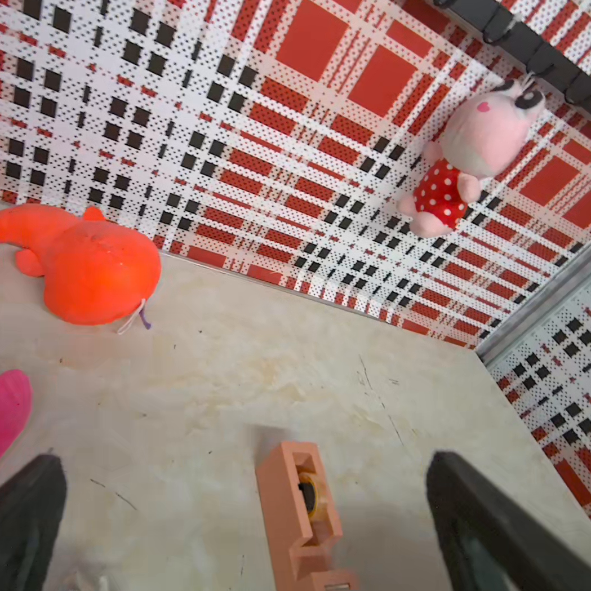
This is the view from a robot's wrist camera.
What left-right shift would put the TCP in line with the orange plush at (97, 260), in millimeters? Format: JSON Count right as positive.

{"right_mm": -152}

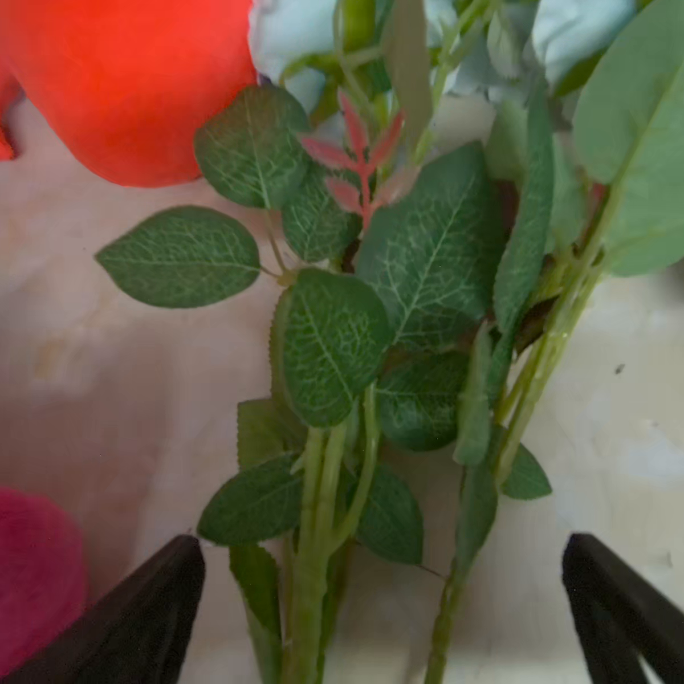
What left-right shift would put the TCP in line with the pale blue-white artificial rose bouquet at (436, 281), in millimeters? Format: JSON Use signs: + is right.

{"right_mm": 14}

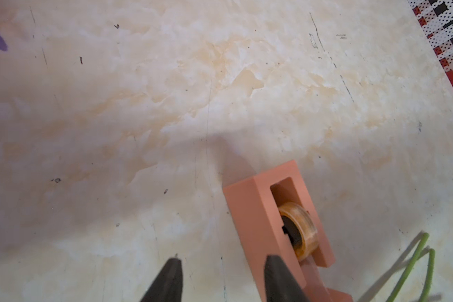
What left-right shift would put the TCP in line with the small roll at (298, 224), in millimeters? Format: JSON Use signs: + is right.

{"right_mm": 53}

